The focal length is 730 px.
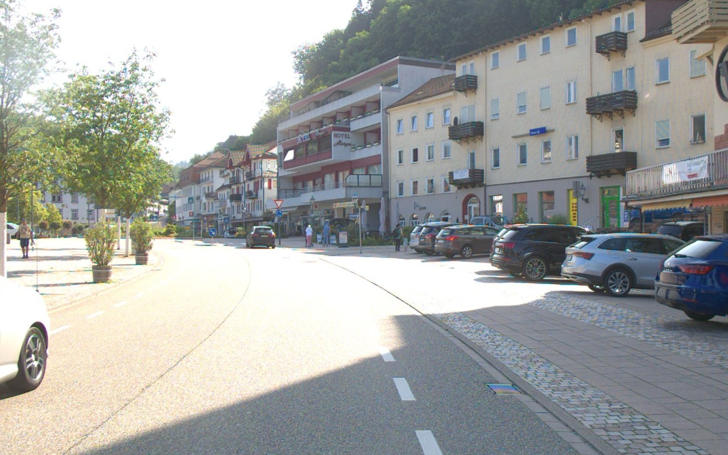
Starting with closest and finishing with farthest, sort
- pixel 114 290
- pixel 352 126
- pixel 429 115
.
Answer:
1. pixel 114 290
2. pixel 429 115
3. pixel 352 126

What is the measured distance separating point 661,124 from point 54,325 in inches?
1672

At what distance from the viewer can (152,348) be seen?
392 inches

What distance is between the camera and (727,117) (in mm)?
24133

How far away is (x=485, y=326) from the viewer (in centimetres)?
1205

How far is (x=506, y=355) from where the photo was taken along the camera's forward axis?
30.6 feet

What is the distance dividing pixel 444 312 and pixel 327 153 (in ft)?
219

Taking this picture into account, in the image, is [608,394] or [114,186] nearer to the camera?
[608,394]

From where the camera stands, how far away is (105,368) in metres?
8.55

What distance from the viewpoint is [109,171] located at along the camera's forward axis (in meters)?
28.0

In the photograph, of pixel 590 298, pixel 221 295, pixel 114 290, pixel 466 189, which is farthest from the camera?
pixel 466 189

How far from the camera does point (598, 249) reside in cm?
1730

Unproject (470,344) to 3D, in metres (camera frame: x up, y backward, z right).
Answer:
(-1.55, -10.13, 1.48)

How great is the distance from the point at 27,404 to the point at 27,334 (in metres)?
0.74

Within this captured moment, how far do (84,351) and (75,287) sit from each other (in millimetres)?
12876

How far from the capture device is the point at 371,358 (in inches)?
358

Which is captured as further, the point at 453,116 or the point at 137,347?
the point at 453,116

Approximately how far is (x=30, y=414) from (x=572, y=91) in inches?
1911

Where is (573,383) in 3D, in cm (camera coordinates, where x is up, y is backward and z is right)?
(-154, -748, 217)

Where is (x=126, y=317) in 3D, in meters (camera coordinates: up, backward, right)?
(-1.63, -14.18, -4.53)

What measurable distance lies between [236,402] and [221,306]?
869 centimetres

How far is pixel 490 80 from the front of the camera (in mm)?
58067

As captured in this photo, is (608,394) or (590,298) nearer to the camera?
(608,394)
